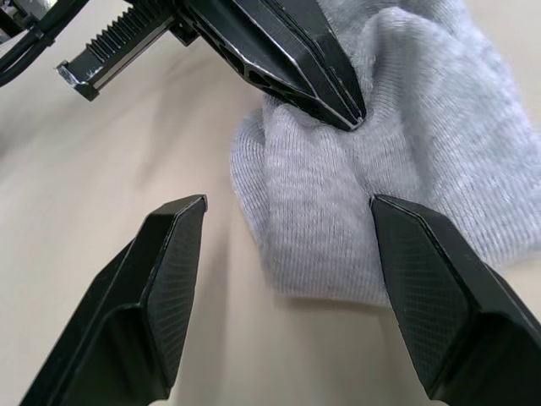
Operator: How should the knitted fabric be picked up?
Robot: Pinch a fold and lift gently.
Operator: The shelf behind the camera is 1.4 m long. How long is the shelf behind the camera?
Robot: The shelf behind the camera is 1.4 m long.
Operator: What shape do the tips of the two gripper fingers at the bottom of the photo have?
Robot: They are wedge-shaped blocks with flat inner faces.
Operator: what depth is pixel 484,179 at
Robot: 3.4 inches.
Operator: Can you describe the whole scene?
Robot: A bunched piece of light grey knitted fabric lies on a plain pale surface. Two black gripper fingers reach in from the bottom, one on each side of the view, and another black mechanical gripper touches the fabric from above.
